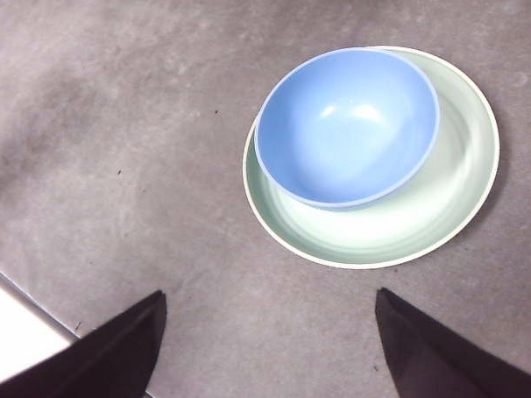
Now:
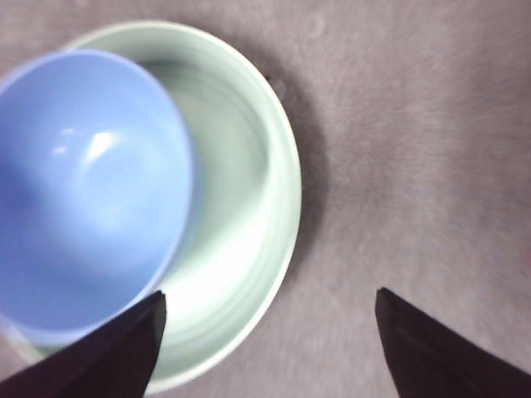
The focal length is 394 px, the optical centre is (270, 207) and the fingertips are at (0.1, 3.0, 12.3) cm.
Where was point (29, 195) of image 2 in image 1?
[288, 130]
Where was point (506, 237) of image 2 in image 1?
out of view
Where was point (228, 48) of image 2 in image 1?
[457, 71]
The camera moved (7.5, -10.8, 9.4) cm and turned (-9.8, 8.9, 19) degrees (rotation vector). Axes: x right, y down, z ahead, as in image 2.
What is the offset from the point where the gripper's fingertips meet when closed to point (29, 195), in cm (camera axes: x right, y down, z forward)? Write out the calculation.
In image 1: (288, 130)
Lens distortion: small
Without the rotation = (288, 130) rotated by (9.8, -8.9, -19) degrees = (188, 65)
Parallax in x = 188 - 29 = 159 px
Pixels from centre = 188 - 270 = -82 px
Depth = (focal length * move right - pixels from centre * move ahead) / parallax = (394 * 7.5 - (-82) * 9.4) / 159 = (2955 - (-770.8)) / 159 = 3725.8 / 159 = 23.4 cm
Right of the camera = (x - centre x) * depth / focal length = (29 - 270) * 23.4 / 394 = -14.3 cm
Down from the camera = (y - centre y) * depth / focal length = (195 - 207) * 23.4 / 394 = -0.7 cm
Offset = (right, down, depth) - fingertips = (-14.3, -0.7, 23.4) - (0.1, 3.0, 12.3) = (-14.4, -3.7, 11.1) cm
Is that point where the fingertips would close? no
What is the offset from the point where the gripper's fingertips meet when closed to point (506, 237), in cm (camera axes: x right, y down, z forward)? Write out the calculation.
In image 1: out of view, so can't triangulate
Depth ~ 19.4 cm
Right of the camera = (x - centre x) * depth / focal length = (506 - 270) * 19.4 / 394 = 11.6 cm
Down from the camera = (y - centre y) * depth / focal length = (237 - 207) * 19.4 / 394 = 1.5 cm
Offset = (right, down, depth) - fingertips = (11.6, 1.5, 19.4) - (0.1, 3.0, 12.3) = (11.5, -1.5, 7.1) cm
Is that point where the fingertips would close? no
